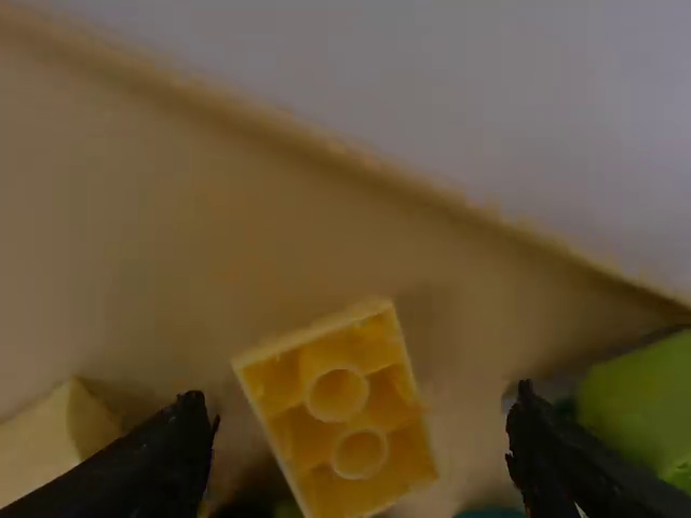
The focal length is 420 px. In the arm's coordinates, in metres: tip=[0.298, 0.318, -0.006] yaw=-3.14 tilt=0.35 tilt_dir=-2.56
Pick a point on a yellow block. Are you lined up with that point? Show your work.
Yellow block: pixel (336, 393)
Spot straight below the gripper: (356, 416)
Error right in the picture ≈ -0.005 m
Error up in the picture ≈ 0.007 m
Picture right, in the arm's axes = (cos(yaw), sin(yaw)) = (cos(-3.14), sin(-3.14)) = (-1.000, -0.002)
Picture up, in the arm's axes = (-sin(yaw), cos(yaw)) = (0.002, -1.000)
Move = error right × picture right + error up × picture up = -0.005 × (-1.000, -0.002) + 0.007 × (0.002, -1.000) = (0.005, -0.007) m
Target = tip + move = (0.298, 0.318) + (0.005, -0.007) = (0.303, 0.311) m
Length of the move = √(0.005² + (-0.007)²) = 0.009 m
Lined up (within 0.02 m)? 0.009 < 0.02, so yes
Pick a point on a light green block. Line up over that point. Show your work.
Light green block: pixel (642, 406)
Spot straight below the gripper: (356, 416)
Error right in the picture ≈ 0.064 m
Error up in the picture ≈ 0.001 m
Picture right, in the arm's axes = (cos(yaw), sin(yaw)) = (cos(-3.14), sin(-3.14)) = (-1.000, -0.002)
Picture up, in the arm's axes = (-sin(yaw), cos(yaw)) = (0.002, -1.000)
Move = error right × picture right + error up × picture up = 0.064 × (-1.000, -0.002) + 0.001 × (0.002, -1.000) = (-0.064, -0.001) m
Target = tip + move = (0.298, 0.318) + (-0.064, -0.001) = (0.234, 0.317) m
Length of the move = √((-0.064)² + (-0.001)²) = 0.064 m
Lined up already (within 0.02 m)? 0.064 ≥ 0.02, so no
